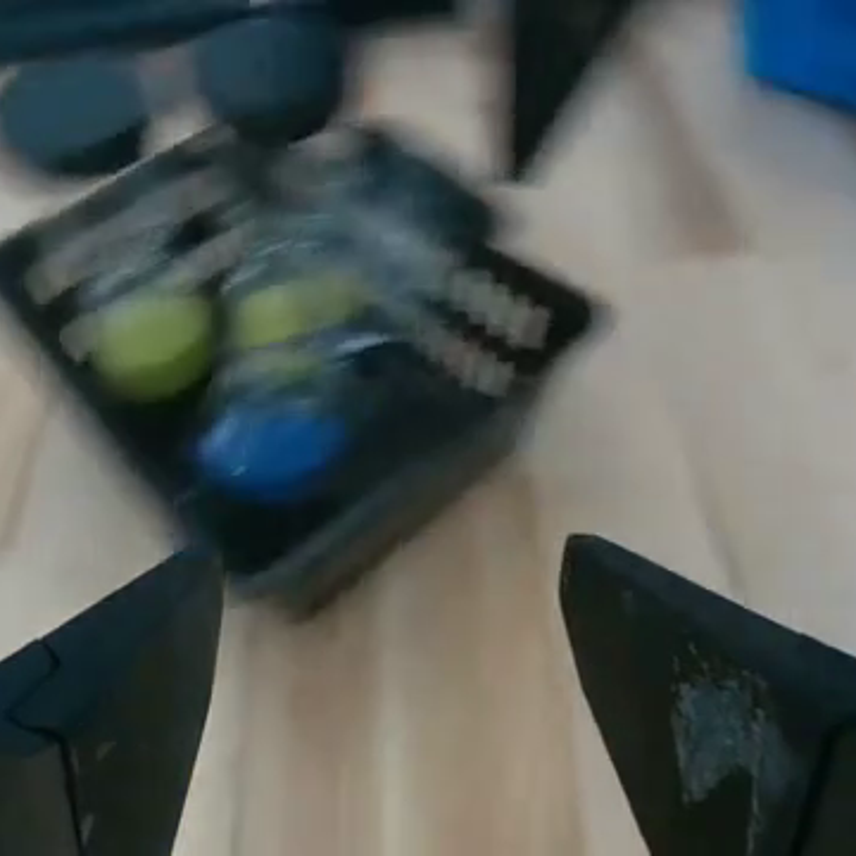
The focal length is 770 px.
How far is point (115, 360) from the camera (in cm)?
22.8
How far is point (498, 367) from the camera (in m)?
0.20
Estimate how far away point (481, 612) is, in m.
0.20
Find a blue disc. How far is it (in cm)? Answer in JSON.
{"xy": [269, 448], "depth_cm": 19.4}
